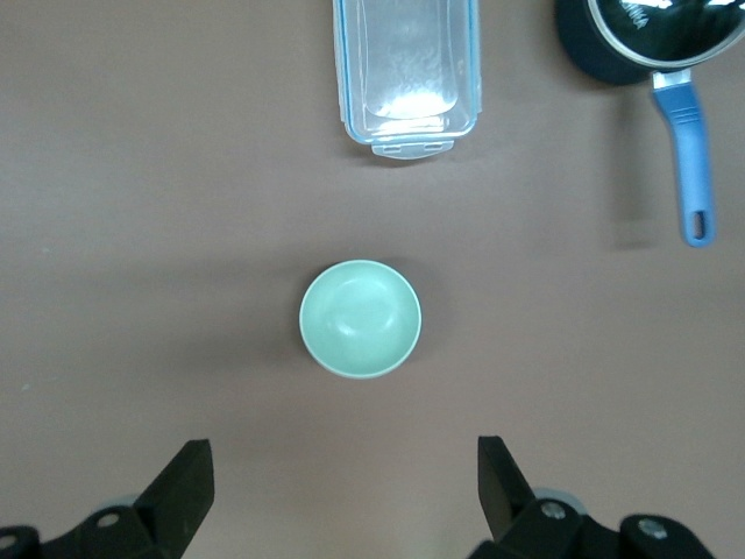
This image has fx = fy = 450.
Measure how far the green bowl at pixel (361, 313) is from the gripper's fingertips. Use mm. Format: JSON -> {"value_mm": 374}
